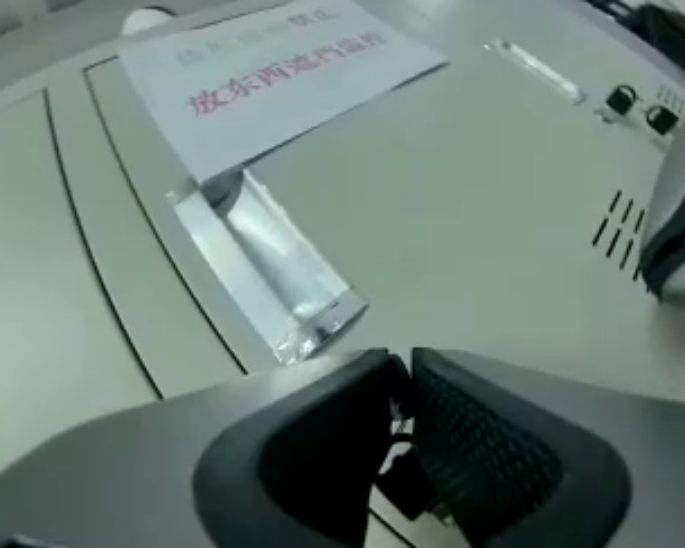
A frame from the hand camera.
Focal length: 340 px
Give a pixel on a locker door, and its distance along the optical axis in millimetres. (514, 177), 192 mm
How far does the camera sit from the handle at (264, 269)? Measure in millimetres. about 156 mm
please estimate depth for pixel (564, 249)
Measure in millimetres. about 174 mm
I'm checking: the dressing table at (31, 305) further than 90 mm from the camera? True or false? I don't see any dressing table in this image.
